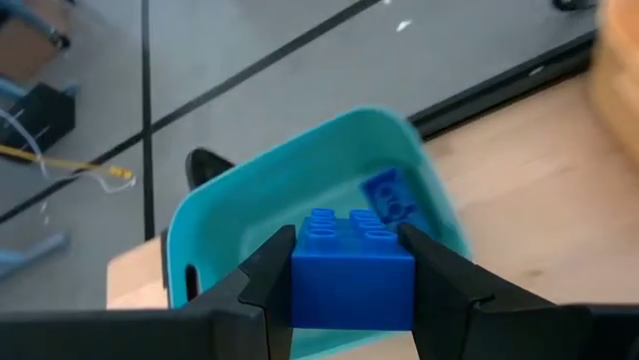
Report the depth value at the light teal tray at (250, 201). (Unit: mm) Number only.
282
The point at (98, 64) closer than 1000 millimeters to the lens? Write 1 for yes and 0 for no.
0
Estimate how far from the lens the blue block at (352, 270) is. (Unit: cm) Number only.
7.8
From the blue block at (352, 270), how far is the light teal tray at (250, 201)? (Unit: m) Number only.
0.215
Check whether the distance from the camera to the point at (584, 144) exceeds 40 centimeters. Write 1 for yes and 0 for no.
0
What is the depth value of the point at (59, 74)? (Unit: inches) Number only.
94.2
